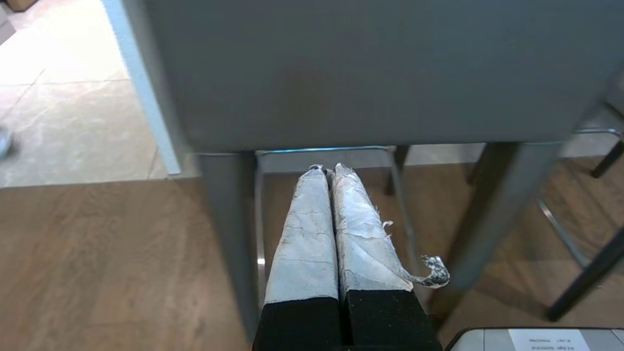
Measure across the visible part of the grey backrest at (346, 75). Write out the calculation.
True size ≈ 35.3 cm
Endpoints: (166, 75), (611, 75)
Size in the image = 611 - 166 = 445 px
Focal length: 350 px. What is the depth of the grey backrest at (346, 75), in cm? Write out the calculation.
Distance = focal length · true size / size in the image = 350 · 35.3 / 445 = 27.8 cm
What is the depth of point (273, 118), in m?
0.30
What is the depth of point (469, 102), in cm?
29.2
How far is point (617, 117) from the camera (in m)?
1.25
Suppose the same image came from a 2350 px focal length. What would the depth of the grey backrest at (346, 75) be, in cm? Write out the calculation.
Distance = focal length · true size / size in the image = 2350 · 35.3 / 445 = 186.4 cm
